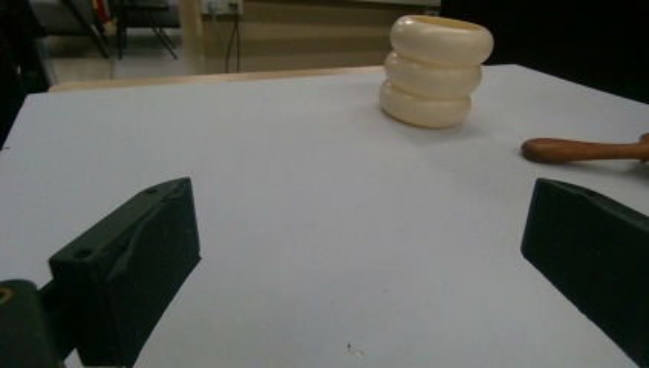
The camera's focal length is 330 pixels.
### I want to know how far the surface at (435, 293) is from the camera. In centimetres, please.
17.3 cm

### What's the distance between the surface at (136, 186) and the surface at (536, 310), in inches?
9.8 in

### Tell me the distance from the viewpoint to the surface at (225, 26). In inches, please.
56.2 in

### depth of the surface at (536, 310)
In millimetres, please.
170 mm

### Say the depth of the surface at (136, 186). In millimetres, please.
221 mm

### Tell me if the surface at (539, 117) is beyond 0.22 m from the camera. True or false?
True

